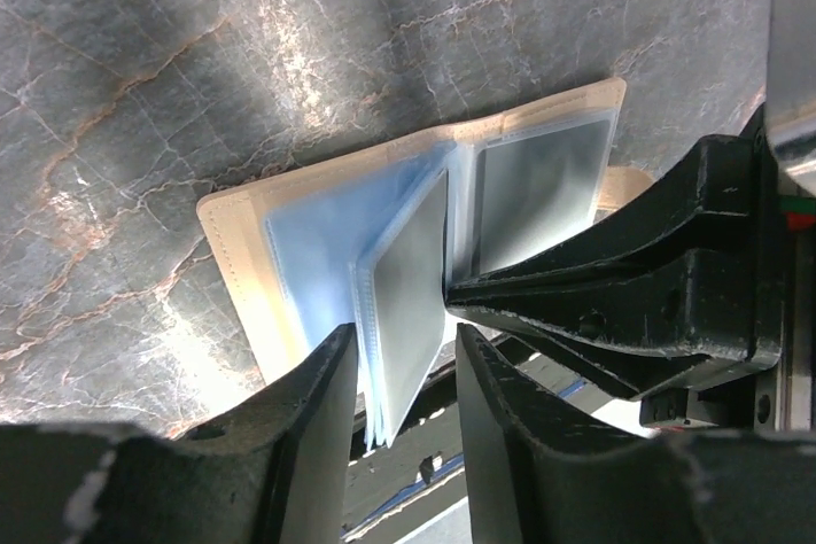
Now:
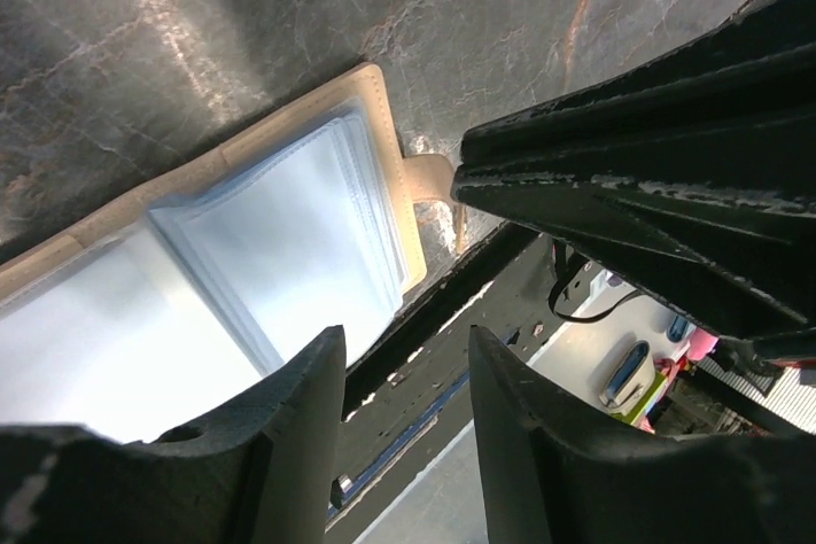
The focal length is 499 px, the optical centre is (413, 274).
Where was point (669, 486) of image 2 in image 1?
on the gripper
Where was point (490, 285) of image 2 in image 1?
hidden
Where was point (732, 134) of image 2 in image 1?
moved
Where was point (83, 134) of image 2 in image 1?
[422, 74]
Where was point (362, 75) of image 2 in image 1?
[612, 86]
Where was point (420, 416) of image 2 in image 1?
hidden
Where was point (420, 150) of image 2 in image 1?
[619, 163]
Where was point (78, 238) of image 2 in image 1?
[387, 153]
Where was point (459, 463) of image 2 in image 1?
hidden
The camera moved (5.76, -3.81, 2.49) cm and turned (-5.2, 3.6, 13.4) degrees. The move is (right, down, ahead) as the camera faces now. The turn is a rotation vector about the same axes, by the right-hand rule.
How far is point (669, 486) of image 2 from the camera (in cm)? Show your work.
Same point in image 1: it moves with the camera, so can't triangulate
Depth ≈ 4.1 cm
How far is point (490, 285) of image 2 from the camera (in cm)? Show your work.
Same point in image 1: hidden, so can't triangulate
Depth ≈ 28.4 cm
